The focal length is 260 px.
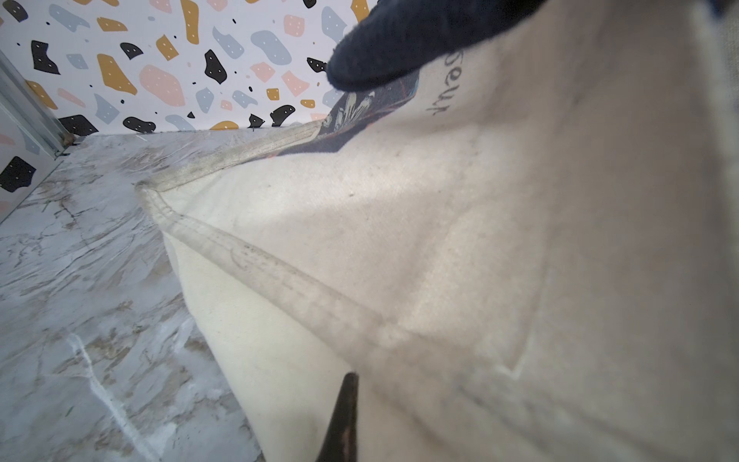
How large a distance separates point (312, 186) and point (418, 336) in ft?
0.288

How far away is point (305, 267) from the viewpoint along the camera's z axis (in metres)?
0.109

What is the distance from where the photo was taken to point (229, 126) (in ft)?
1.548

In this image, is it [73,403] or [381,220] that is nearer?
[381,220]

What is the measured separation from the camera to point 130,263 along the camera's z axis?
26.7 cm

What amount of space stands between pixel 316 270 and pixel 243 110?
46.6 cm

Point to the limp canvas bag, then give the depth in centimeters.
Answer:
[439, 240], 8.5 centimeters

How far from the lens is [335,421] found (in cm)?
6.3

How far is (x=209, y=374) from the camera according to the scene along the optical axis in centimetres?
20.5

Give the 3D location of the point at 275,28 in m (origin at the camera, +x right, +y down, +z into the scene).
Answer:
(-0.136, -0.300, 0.391)

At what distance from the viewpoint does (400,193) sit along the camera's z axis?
0.103 m

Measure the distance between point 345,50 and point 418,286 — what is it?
2.60 inches

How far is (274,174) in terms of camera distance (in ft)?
0.492

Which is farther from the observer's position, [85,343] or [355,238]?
[85,343]

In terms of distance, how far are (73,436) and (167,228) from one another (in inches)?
6.09

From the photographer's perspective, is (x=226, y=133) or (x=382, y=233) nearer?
(x=382, y=233)

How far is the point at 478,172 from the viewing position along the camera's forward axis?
8.8 cm

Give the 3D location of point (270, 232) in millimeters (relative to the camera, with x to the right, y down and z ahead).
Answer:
(-47, -4, 129)
